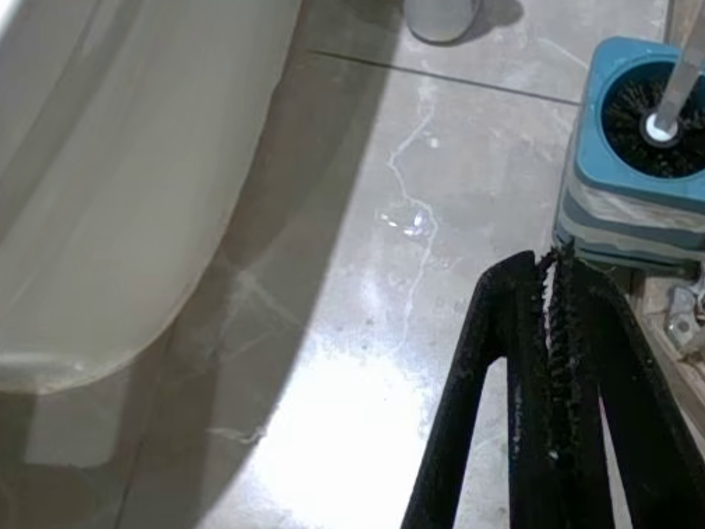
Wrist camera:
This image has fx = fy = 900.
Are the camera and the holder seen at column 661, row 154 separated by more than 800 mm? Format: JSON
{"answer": false}
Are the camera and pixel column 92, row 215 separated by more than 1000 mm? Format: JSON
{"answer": false}
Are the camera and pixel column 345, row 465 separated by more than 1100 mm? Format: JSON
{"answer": false}
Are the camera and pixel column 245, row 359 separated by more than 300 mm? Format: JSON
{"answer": true}
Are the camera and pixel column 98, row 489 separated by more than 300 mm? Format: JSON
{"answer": true}
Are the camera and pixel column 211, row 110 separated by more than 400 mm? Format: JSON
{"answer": true}
